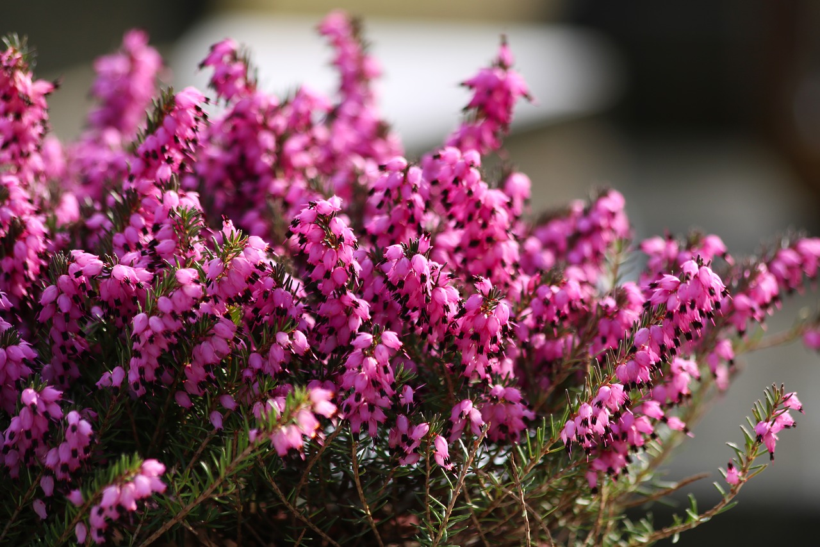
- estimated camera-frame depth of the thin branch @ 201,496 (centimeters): 37.2
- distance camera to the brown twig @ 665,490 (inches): 18.2
